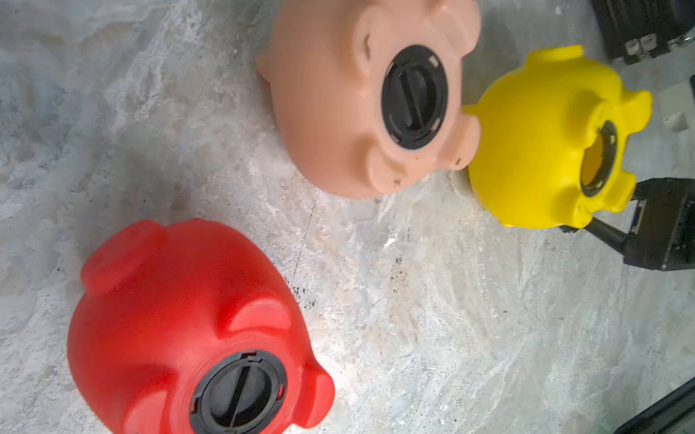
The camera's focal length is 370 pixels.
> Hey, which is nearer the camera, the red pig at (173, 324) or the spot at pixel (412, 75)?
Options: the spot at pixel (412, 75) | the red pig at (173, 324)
the red pig at (173, 324)
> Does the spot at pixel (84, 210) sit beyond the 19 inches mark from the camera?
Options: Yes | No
No
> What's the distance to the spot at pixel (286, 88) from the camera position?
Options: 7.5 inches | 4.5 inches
7.5 inches
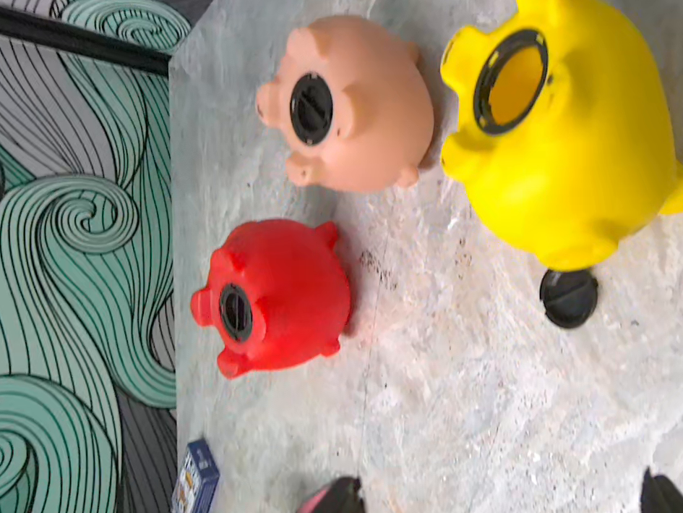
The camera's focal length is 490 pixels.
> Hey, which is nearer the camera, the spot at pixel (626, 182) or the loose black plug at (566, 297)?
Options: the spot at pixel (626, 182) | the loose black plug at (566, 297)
the spot at pixel (626, 182)
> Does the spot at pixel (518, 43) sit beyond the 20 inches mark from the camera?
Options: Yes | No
No
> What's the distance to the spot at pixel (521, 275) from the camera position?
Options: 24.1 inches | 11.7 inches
11.7 inches
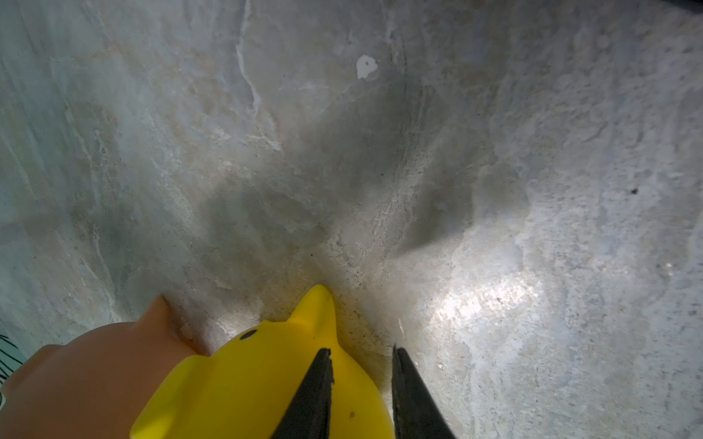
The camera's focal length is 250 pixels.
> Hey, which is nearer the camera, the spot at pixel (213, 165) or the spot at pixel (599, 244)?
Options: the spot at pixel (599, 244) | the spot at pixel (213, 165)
the spot at pixel (599, 244)
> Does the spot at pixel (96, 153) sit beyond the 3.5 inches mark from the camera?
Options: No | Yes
Yes
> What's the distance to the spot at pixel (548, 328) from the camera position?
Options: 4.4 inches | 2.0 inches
4.4 inches
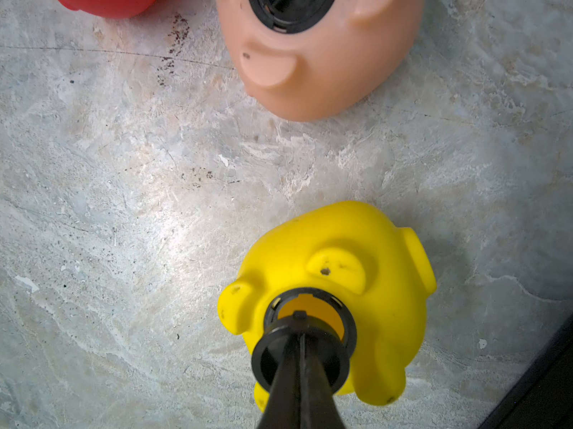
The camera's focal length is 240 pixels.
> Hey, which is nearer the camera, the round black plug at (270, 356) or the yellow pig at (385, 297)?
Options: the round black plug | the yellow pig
the round black plug
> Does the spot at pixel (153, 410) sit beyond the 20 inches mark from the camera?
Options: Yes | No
No
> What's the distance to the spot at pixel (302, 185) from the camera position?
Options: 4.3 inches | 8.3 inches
8.3 inches
